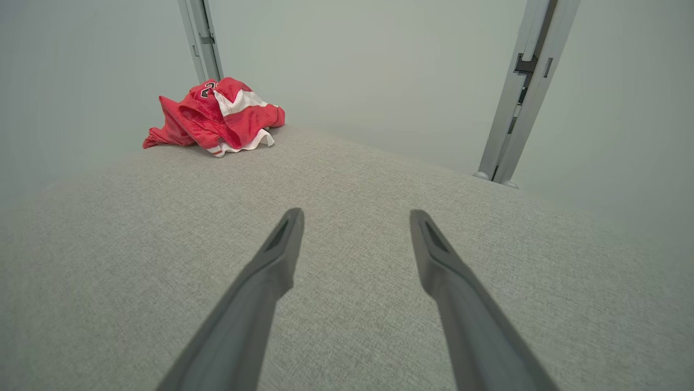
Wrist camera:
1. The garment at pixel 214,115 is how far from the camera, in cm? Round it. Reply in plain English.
Estimated at 42 cm.
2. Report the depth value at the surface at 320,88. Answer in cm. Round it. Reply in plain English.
The camera is 80 cm from the surface at 320,88.
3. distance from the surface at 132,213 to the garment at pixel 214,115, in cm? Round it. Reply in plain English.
Around 19 cm, point to point.
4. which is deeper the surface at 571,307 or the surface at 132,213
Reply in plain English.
The surface at 132,213 is further.
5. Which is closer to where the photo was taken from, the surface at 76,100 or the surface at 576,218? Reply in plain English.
That's the surface at 576,218.
